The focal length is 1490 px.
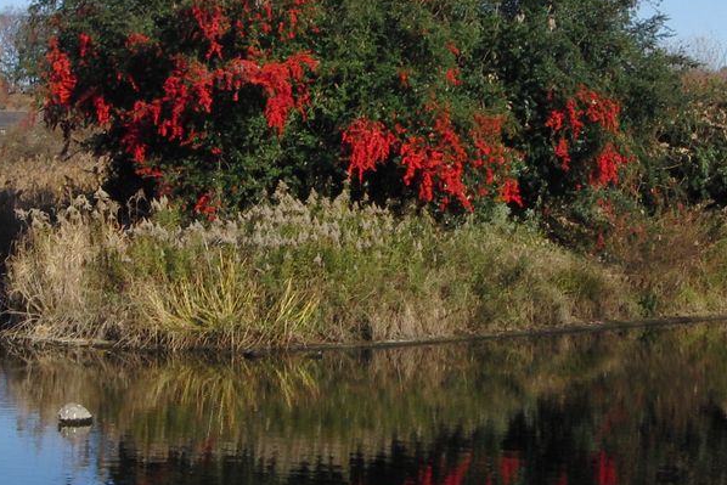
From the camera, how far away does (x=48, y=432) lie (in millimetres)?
13416

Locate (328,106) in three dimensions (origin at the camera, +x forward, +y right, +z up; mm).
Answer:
(20055, -467, 1831)

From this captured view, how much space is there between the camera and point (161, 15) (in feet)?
67.4

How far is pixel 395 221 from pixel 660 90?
5269mm

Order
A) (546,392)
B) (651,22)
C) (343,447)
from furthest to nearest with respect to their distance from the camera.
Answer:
(651,22) → (546,392) → (343,447)

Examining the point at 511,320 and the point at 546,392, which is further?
the point at 511,320

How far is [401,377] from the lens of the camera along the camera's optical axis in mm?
16812

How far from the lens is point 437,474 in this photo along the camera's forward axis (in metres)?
11.6

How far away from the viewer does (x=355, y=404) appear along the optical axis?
587 inches

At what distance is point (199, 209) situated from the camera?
20.3 metres

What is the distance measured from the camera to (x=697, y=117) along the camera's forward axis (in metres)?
25.9

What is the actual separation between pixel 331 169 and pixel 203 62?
2498mm

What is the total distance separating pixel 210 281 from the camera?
18821 mm

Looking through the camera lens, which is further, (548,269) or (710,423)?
(548,269)

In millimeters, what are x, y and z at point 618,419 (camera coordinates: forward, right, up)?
(14254, 2446, -1705)

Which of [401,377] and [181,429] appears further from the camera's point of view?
[401,377]

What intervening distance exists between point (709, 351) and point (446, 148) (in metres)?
4.47

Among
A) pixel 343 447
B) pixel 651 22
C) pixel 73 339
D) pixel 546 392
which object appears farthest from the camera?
pixel 651 22

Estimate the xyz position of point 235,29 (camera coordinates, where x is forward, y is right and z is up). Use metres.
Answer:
(19.71, -1.70, 2.81)

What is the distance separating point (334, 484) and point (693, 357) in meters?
9.20

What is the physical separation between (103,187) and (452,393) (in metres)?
9.10

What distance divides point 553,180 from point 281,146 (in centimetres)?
489

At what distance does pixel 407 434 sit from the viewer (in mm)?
13266
